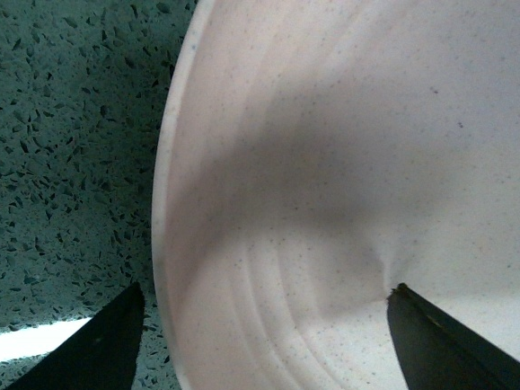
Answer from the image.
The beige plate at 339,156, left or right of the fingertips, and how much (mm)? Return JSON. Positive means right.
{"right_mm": 19}
